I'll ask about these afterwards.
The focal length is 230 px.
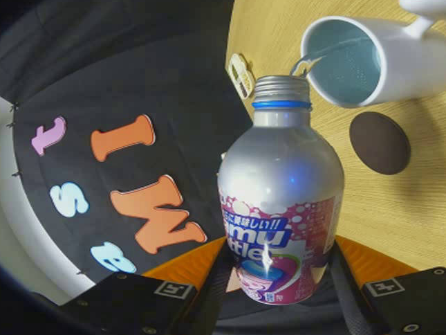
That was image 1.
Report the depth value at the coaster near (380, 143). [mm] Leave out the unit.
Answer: 184
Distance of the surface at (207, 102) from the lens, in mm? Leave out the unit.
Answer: 683
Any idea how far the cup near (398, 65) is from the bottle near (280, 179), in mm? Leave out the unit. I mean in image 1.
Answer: 87
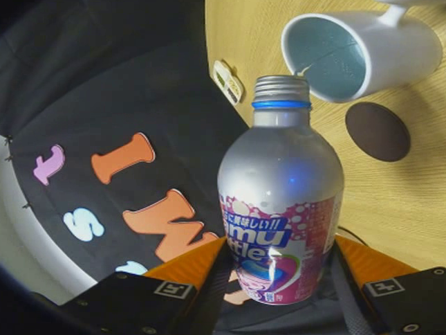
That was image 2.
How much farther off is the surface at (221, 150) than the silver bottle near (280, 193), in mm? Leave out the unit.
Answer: 613
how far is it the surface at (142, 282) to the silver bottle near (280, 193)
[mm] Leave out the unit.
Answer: 77
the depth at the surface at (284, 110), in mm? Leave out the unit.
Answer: 97
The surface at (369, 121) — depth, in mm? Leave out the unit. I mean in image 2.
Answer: 195
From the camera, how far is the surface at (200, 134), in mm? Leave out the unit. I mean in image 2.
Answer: 697
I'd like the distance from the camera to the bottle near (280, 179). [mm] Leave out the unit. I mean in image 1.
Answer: 90
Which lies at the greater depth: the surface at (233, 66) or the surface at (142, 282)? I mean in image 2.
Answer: surface at (233, 66)
